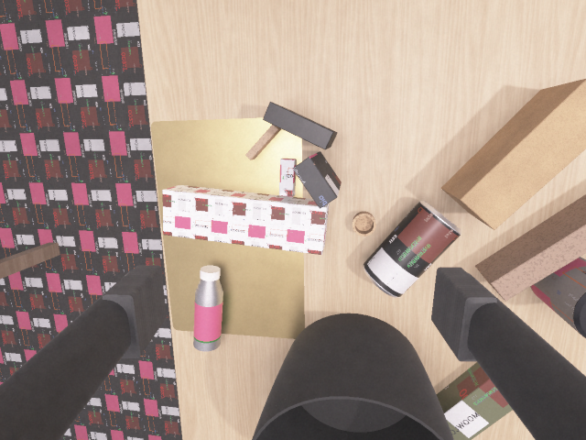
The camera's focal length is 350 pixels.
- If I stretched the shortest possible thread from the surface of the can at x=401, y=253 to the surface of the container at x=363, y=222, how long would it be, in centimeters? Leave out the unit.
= 2
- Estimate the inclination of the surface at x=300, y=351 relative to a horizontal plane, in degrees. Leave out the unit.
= 86
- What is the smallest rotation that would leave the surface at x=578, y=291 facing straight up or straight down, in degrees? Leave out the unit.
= 90
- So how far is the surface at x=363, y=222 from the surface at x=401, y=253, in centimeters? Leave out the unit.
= 8
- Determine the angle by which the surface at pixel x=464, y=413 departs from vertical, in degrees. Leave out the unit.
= 90
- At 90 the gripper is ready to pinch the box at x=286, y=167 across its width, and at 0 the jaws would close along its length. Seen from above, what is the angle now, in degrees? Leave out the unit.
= 87
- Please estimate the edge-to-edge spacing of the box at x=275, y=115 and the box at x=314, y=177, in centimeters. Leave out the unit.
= 1
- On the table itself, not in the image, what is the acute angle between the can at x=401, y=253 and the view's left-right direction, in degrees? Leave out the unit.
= 53
